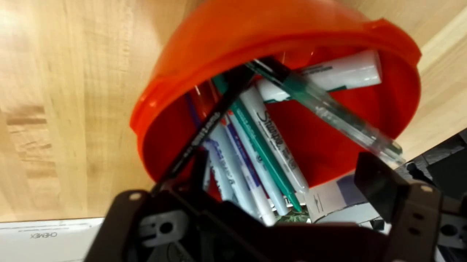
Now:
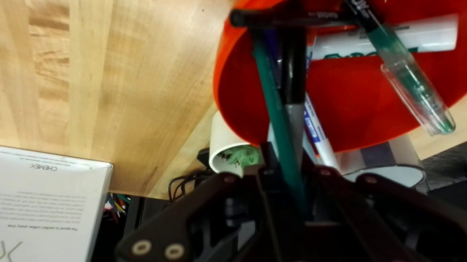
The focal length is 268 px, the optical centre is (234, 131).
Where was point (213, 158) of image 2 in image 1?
hidden
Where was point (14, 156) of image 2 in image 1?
[13, 230]
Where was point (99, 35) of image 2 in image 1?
[76, 121]
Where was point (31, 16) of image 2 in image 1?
[8, 118]
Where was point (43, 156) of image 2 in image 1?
[41, 224]
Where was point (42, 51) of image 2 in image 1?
[24, 143]
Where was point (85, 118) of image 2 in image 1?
[76, 186]
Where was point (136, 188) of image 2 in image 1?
hidden
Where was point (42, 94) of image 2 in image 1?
[30, 175]
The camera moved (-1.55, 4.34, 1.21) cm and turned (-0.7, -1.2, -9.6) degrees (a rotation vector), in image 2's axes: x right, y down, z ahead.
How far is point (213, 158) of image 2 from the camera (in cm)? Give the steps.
Match in image 1: hidden, so can't triangulate
Estimated depth ≈ 27.2 cm
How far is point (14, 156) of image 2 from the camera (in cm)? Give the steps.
Match in image 1: (13, 230)
Lens distortion: small
With the camera's turn undone = (13, 230) rotated by (0.7, 1.2, 9.6) degrees = (10, 188)
Shift in y = 188 - 156 = 32 px
Pixels from centre = 188 - 131 = 57 px
Depth = (focal length * move down - pixels from centre * move ahead) / shift = (268 * 4.34 - 57 * 1.21) / 32 = (1163.12 - 68.97) / 32 = 1094.15 / 32 = 34.2 cm
